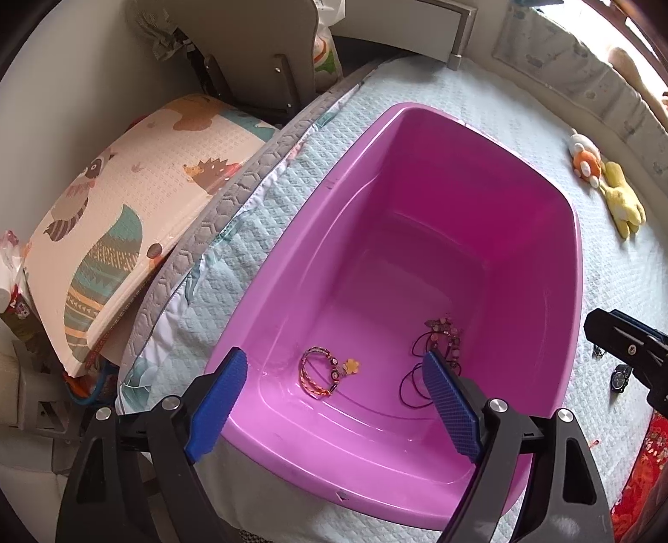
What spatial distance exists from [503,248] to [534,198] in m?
0.106

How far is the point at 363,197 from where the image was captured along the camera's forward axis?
0.880 feet

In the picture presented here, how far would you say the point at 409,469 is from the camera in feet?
0.601

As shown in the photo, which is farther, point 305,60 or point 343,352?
point 305,60

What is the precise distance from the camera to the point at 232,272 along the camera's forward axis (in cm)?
35.0

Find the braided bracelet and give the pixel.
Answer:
[325,374]

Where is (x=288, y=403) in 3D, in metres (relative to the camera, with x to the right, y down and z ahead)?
(-0.047, 0.135, 0.242)

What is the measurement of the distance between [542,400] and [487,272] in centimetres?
25.1

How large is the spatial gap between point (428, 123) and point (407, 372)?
0.307 m

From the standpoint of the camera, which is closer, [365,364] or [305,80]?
[365,364]

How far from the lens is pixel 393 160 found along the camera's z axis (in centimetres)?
29.2

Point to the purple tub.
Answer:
(576, 261)

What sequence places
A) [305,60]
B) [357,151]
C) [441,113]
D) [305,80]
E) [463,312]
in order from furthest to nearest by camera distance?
[305,80] → [305,60] → [463,312] → [441,113] → [357,151]

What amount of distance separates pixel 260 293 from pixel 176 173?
1.432 feet

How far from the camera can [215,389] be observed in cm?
8.0

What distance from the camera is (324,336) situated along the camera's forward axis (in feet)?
1.079

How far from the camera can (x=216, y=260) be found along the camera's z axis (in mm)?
356

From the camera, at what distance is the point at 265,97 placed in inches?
24.28

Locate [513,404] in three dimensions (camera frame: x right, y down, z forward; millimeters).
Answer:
(170, 124, 180)
